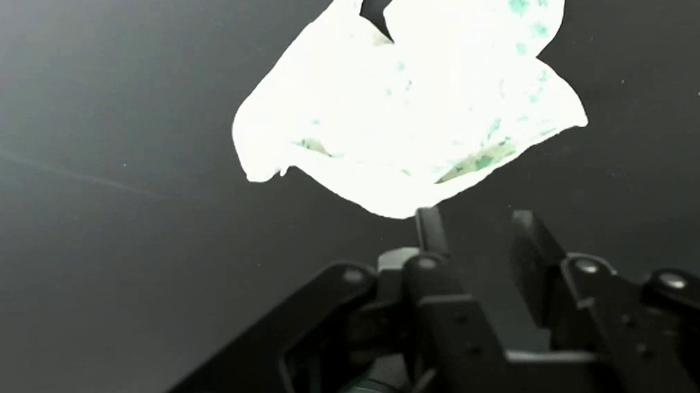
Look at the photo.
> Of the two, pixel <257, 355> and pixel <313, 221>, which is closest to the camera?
Pixel <257, 355>.
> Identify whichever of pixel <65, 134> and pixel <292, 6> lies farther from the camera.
Pixel <65, 134>.
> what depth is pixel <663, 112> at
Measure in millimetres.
348 mm.
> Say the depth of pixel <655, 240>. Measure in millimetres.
405 mm.
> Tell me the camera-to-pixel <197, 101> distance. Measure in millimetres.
362 mm.
